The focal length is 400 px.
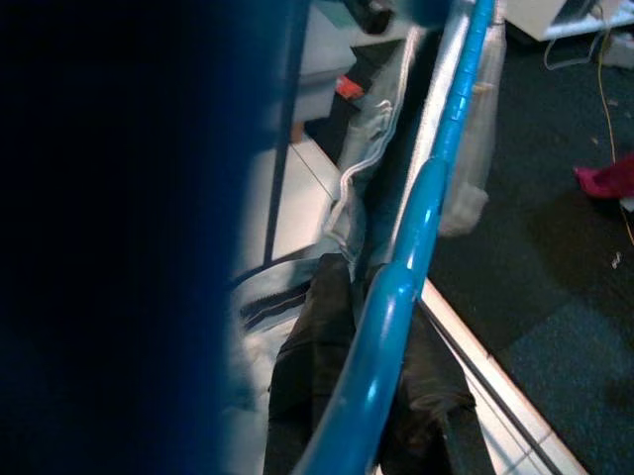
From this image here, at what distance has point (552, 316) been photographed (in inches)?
38.93

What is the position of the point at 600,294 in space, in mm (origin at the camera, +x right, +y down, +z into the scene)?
(742, 157, 1045)

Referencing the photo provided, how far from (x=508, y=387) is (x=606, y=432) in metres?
0.206

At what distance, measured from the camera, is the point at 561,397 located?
0.875 meters

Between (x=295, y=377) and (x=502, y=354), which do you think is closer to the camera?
(x=295, y=377)

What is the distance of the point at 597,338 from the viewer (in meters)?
0.968

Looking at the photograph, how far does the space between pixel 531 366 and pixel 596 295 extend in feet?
1.023

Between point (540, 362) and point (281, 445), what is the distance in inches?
40.49

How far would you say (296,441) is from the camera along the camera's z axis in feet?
0.211

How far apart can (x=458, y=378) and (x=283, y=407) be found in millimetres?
28

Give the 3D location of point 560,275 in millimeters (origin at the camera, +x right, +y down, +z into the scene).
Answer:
(649, 110, 1067)

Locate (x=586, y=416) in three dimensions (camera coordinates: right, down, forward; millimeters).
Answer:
(578, 389, 859)

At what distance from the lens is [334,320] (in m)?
0.072

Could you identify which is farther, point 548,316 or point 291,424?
point 548,316

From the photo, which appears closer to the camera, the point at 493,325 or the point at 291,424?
the point at 291,424

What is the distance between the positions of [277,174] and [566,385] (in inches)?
31.67

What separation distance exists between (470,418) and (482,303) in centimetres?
101.3

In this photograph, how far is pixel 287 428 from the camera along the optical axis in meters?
0.064

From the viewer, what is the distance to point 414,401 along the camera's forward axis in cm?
6.1

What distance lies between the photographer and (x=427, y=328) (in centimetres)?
6.9

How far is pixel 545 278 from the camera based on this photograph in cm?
105.3
